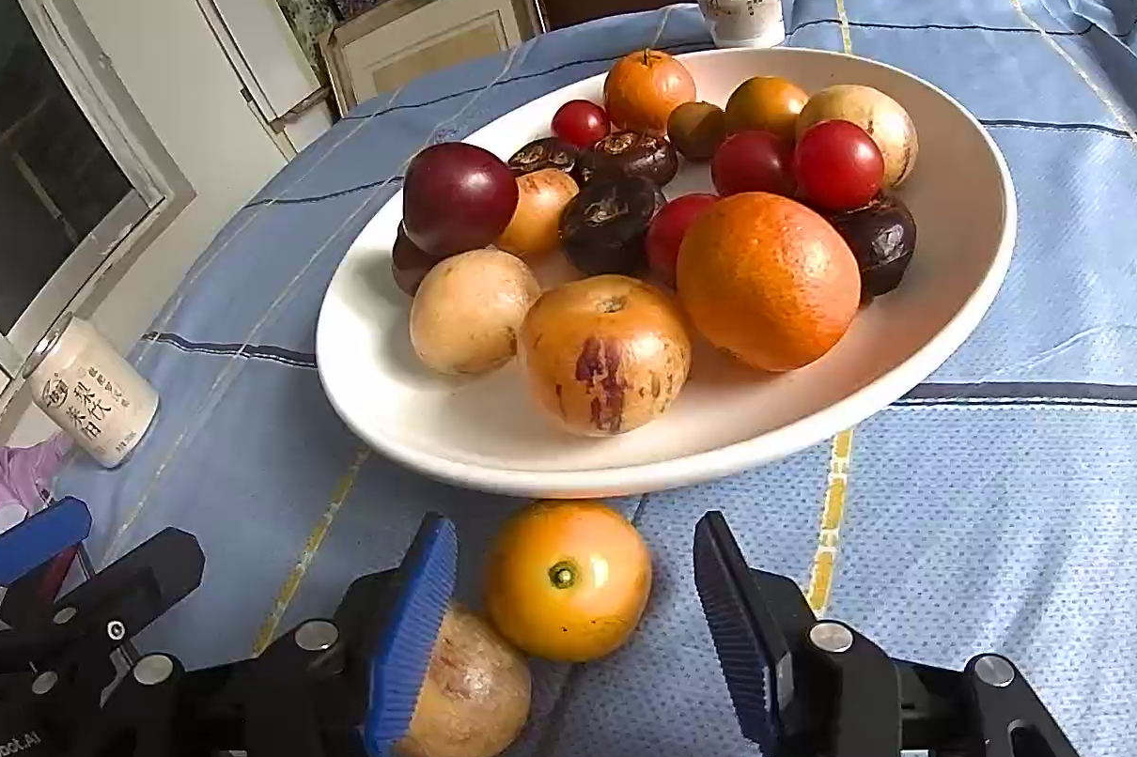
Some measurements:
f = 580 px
- If we keep only the pixel columns to the left of the orange-yellow fruit near 769,279's center, is the orange tomato near 565,567's center kept? Answer in JSON.
- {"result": "yes"}
- Were the wrist camera rolled upside down about its lens axis, would the orange-yellow fruit near 769,279 show up to the left or right of the orange tomato near 565,567? Answer in JSON.
- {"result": "left"}
